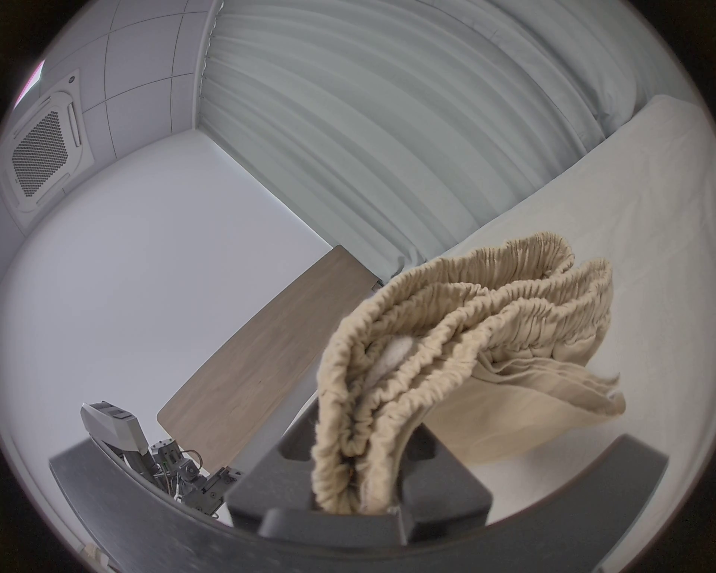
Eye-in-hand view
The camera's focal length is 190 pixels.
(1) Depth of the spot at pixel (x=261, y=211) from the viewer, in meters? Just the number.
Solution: 1.272
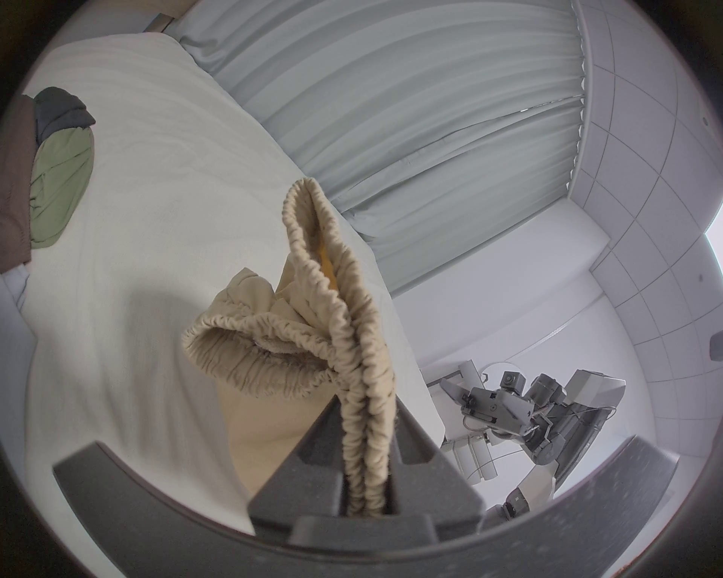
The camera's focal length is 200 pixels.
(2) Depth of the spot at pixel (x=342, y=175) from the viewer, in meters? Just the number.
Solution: 1.112
